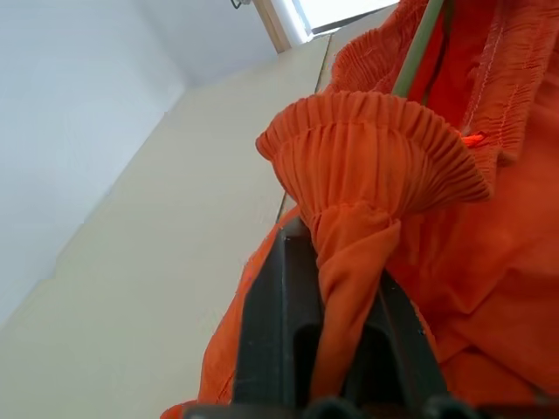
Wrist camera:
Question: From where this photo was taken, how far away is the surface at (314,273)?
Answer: 2.5 in or so.

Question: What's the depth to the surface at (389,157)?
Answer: The camera is 2.7 in from the surface at (389,157).

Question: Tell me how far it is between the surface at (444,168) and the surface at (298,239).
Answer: About 1.3 in apart.

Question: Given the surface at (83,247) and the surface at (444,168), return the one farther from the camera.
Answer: Farther: the surface at (83,247)

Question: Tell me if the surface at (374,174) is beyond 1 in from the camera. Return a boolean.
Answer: true

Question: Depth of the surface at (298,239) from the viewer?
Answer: Depth: 2.8 in.

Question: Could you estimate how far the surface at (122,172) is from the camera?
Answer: It's 25.7 in away.

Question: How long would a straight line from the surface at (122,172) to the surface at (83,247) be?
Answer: 7.1 in

